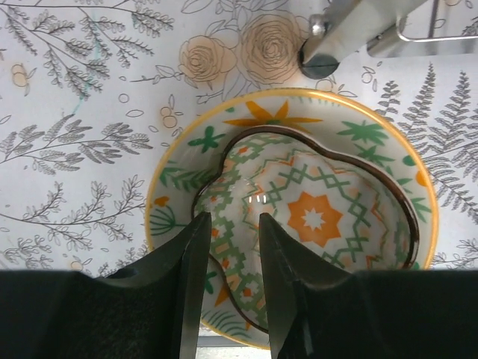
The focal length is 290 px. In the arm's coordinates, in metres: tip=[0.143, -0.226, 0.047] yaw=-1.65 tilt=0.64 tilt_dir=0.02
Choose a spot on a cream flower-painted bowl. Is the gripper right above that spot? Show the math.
Cream flower-painted bowl: at (339, 123)
Spot straight below the gripper: (234, 216)
Error right in the picture ≈ 0.044 m
Error up in the picture ≈ 0.051 m
Picture right, in the arm's axes = (cos(yaw), sin(yaw)) = (cos(-1.65), sin(-1.65)) = (-0.079, -0.997)
Picture up, in the arm's axes = (-sin(yaw), cos(yaw)) = (0.997, -0.079)
Move = error right · picture right + error up · picture up = 0.044 · (-0.079, -0.997) + 0.051 · (0.997, -0.079) = (0.047, -0.048) m
Target = tip + move = (0.143, -0.226) + (0.047, -0.048) = (0.190, -0.274) m
Distance to move = √(0.047² + (-0.048)²) = 0.067 m
Lined up (within 0.02 m)? 0.067 ≥ 0.02, so no
